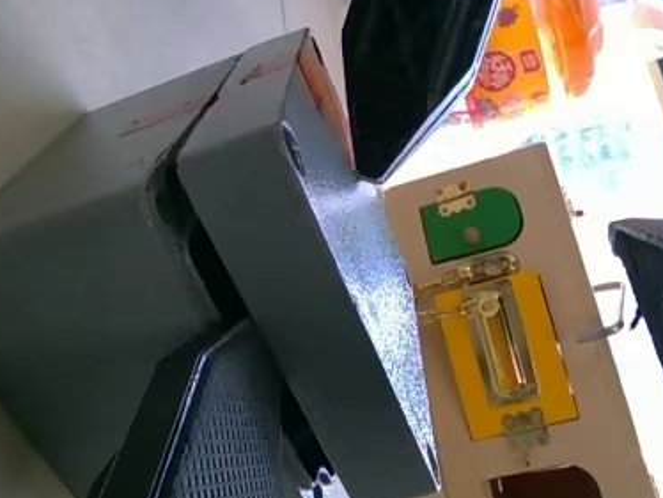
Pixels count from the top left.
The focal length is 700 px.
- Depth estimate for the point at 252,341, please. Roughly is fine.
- Approx. 10 centimeters.
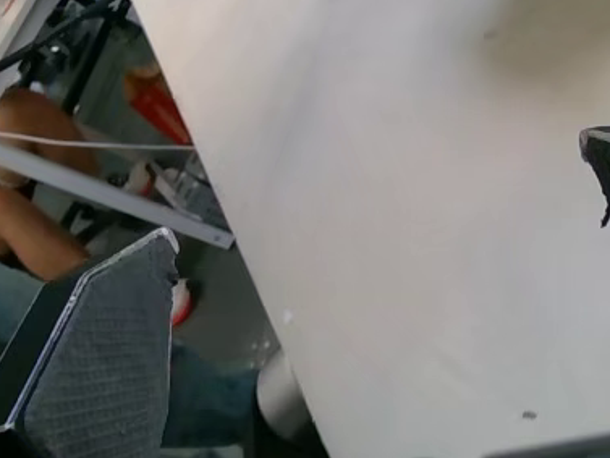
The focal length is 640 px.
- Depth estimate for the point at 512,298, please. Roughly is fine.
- Approx. 18 centimeters.
